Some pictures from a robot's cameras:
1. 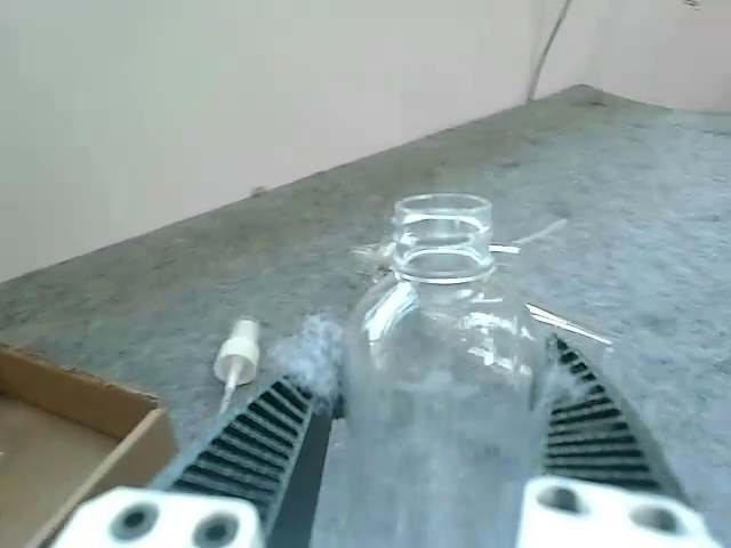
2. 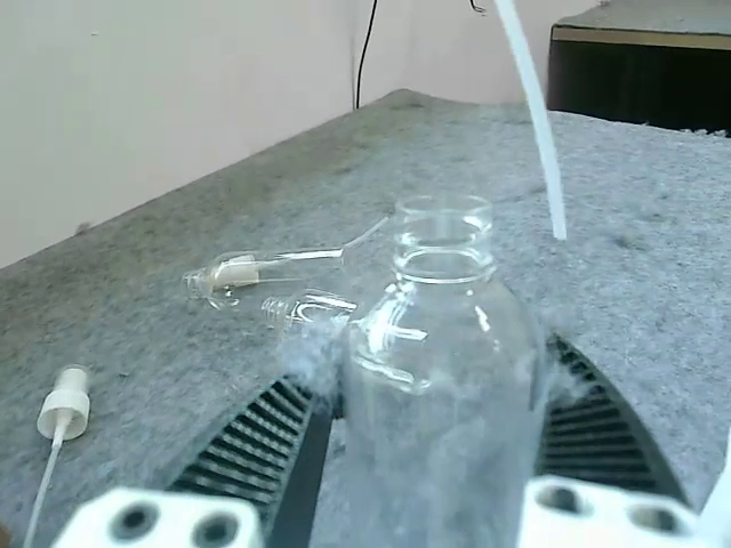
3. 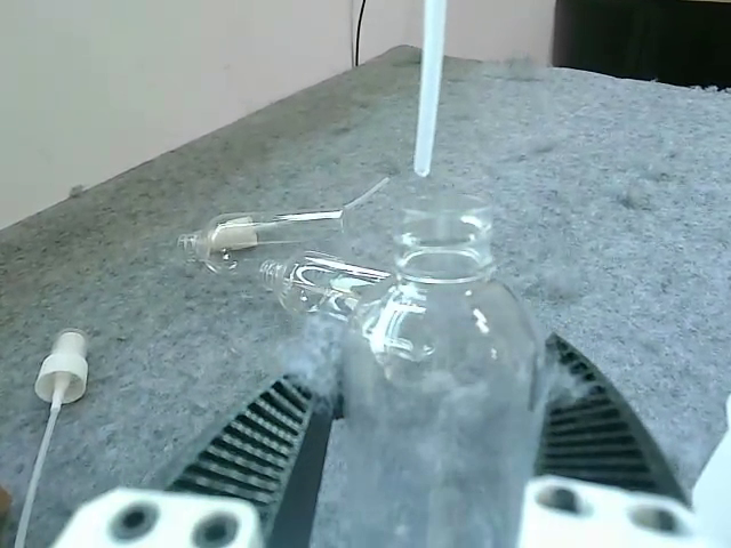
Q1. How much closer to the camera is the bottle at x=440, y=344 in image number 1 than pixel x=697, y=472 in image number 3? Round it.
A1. 0.10 m.

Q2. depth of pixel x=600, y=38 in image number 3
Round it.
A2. Roughly 1.13 m.

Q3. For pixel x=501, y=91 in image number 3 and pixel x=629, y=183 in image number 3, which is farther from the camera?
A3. Pixel x=501, y=91 in image number 3.

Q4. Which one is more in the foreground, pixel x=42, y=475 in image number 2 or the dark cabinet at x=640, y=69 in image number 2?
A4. Pixel x=42, y=475 in image number 2.

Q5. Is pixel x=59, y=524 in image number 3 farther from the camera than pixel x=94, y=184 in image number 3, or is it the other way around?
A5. Pixel x=94, y=184 in image number 3.

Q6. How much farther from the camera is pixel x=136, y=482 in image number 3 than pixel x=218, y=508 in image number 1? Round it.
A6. 0.15 m.

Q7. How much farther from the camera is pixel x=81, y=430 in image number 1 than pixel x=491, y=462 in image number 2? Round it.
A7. 0.17 m.

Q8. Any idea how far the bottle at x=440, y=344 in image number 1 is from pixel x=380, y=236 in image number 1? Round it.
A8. Roughly 0.31 m.

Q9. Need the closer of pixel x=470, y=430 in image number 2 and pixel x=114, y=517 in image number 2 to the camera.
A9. Pixel x=114, y=517 in image number 2.

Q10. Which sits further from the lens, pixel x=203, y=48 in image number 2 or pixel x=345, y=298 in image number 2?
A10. Pixel x=203, y=48 in image number 2.

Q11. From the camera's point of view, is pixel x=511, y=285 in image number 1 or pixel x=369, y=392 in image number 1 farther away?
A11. Pixel x=511, y=285 in image number 1.

